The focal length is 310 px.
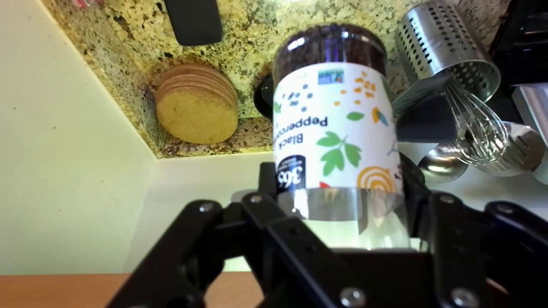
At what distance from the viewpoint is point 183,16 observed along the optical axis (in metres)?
0.585

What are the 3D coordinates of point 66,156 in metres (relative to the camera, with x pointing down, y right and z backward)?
(0.003, -0.343, -0.514)

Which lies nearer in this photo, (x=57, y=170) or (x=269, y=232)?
(x=269, y=232)

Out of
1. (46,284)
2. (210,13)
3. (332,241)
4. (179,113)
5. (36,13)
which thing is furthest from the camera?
(179,113)

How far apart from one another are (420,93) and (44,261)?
0.606 metres

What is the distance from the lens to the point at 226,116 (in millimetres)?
701

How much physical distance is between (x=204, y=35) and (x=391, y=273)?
23.93 inches

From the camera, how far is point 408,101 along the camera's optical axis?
1.526 feet

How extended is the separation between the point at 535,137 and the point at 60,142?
2.414 ft

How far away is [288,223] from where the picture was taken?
99mm

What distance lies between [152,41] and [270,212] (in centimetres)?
64.5

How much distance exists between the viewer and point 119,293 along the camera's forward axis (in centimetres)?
7.8

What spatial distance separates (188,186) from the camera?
2.438 feet

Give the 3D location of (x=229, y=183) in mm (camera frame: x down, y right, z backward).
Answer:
(66, -108, -730)

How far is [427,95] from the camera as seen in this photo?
473 millimetres

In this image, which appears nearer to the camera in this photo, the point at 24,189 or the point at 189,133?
the point at 24,189

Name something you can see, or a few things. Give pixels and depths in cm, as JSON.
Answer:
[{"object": "black peppercorn bottle", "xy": [336, 128], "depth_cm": 13.3}]

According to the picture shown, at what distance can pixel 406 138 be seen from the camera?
437mm
